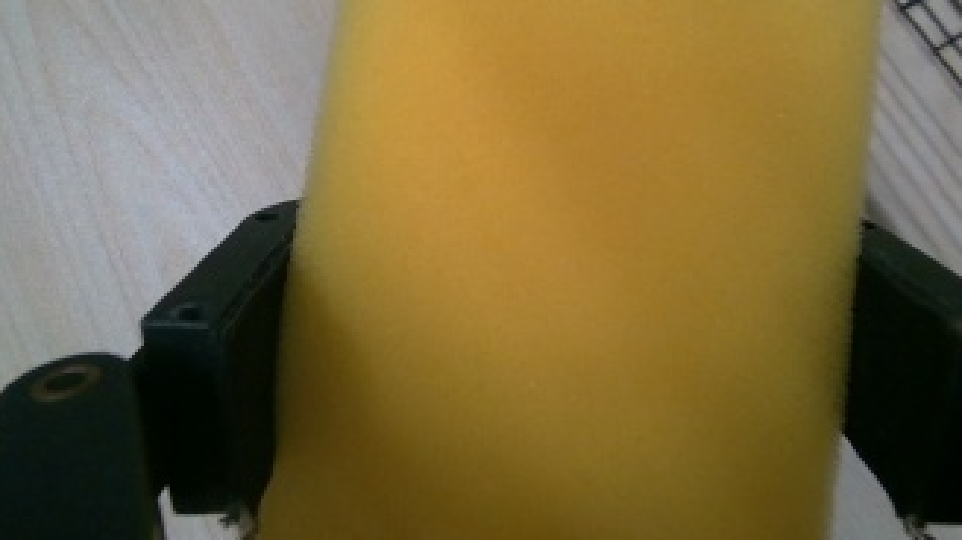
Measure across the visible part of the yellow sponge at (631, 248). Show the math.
Actual size ~ 6.2 cm
Edge pixels: (301, 212), (851, 273)
Size in the image = sqrt((851 - 301)**2 + (273 - 212)**2) = 553 px
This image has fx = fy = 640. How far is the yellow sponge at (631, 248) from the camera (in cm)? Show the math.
Distance from the camera = focal length * actual size / size in the image = 640 * 6.2 / 553 = 7.2 cm
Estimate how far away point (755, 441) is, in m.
0.067
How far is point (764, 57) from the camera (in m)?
0.069
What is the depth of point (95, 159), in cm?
16.1
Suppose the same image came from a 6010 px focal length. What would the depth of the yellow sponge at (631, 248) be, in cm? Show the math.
Distance from the camera = focal length * actual size / size in the image = 6010 * 6.2 / 553 = 67.4 cm
